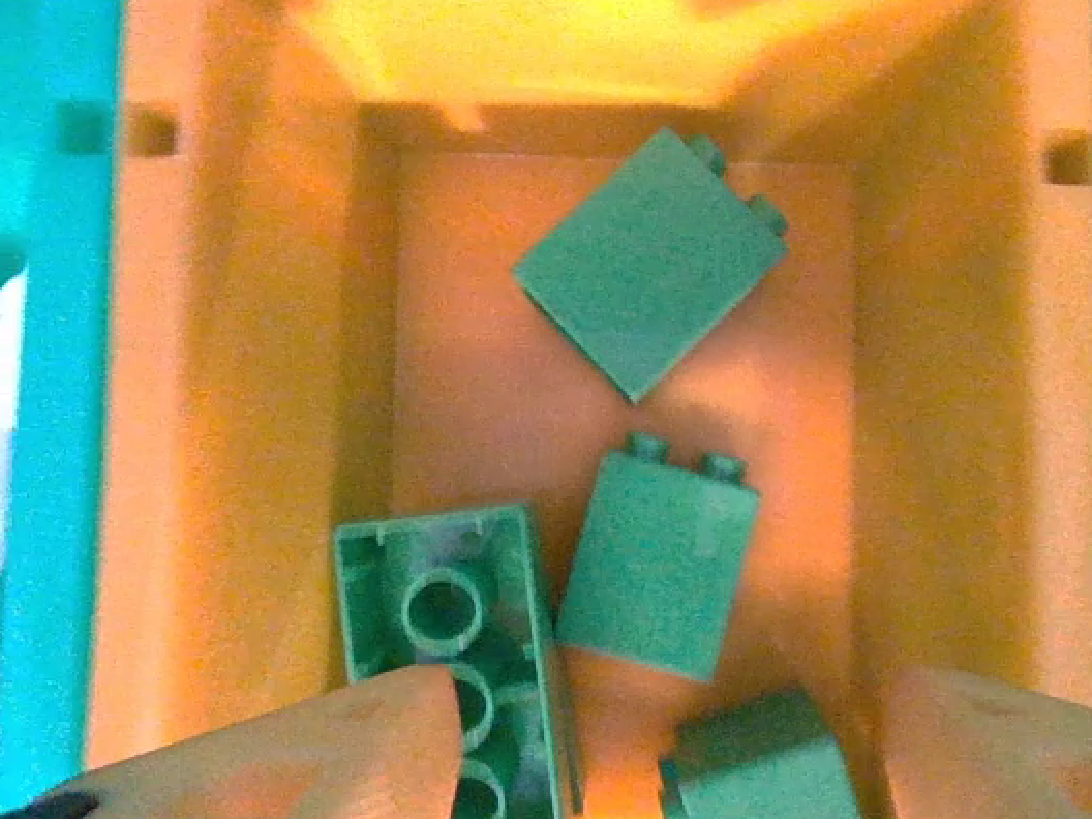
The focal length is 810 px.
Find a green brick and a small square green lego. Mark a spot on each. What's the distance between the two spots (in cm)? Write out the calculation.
Green brick: at (755, 782), depth ≈ 13.9 cm
Small square green lego: at (660, 253), depth ≈ 14.6 cm
Gap in the image plane ≈ 9.4 cm
Depth gap = 14.6 - 13.9 = 0.7 cm
Total distance = sqrt(gap in the image plane^2 + depth gap^2) = sqrt(9.4^2 + 0.7^2) = 9.4 cm
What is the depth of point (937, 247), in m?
0.132
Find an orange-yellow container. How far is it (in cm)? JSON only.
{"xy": [375, 100], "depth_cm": 14.9}
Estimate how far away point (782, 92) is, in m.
0.144
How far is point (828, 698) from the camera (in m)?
0.168
